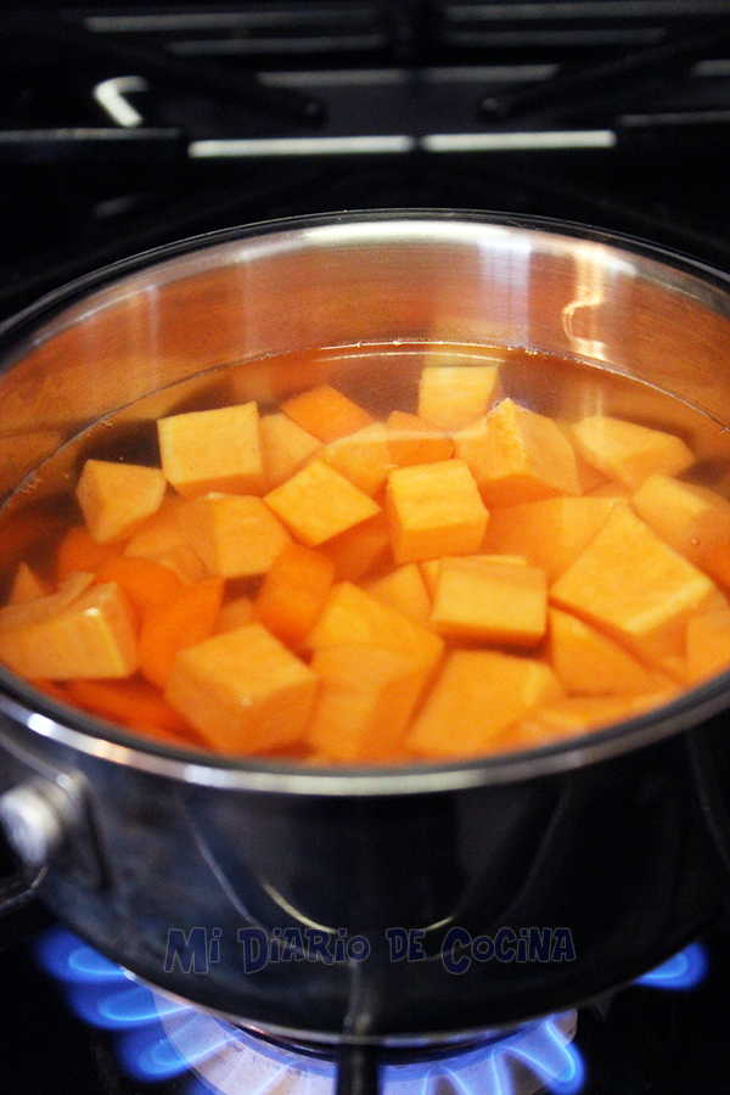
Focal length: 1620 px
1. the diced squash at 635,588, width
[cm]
3.0 centimeters.
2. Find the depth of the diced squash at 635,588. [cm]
38.9 centimeters.
